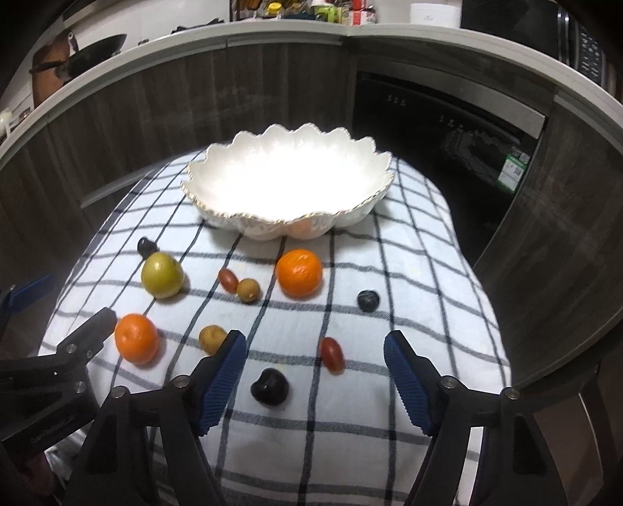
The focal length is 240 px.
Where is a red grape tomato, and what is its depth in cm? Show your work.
Pixel: (331, 354)
Edge pixels: (320, 359), (343, 352)
Size in pixels = √((343 - 320)² + (359 - 352)²) = 24 px
True size ≈ 1.9 cm
Depth = focal length × true size / size in pixels = 240 × 1.9 / 24 = 19.0 cm
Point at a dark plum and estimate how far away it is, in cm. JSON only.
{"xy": [270, 387], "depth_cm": 15.4}
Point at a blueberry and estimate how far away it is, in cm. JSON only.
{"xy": [368, 300], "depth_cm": 21.7}
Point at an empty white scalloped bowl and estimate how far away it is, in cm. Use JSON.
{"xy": [287, 175], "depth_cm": 37.8}
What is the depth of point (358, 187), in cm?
33.6
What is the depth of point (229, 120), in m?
0.593
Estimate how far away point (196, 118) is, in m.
0.539
